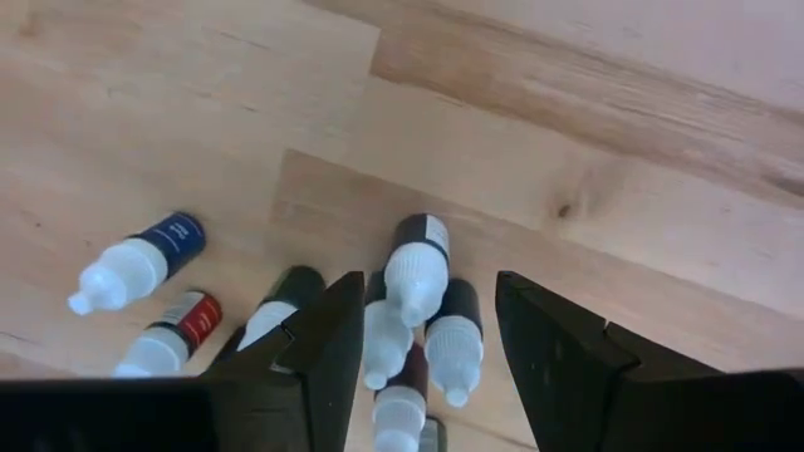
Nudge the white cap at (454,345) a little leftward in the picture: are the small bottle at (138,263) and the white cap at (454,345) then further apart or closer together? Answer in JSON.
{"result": "closer together"}

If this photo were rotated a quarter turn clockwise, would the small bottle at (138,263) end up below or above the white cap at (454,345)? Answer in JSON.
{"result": "above"}

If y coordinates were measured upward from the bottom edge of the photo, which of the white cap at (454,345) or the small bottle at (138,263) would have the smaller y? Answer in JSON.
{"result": "the white cap"}

